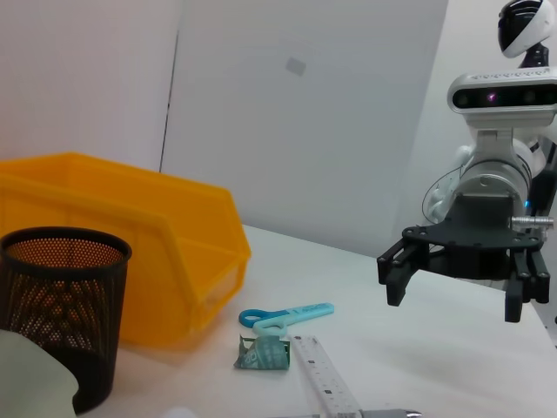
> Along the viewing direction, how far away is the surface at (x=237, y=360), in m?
0.436m.
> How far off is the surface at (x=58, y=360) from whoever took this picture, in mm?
329mm.
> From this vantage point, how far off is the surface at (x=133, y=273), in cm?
41.9cm.
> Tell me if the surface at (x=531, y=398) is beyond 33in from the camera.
Nope.
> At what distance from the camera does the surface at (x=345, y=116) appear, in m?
0.820m.
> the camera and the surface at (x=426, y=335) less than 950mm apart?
Yep.
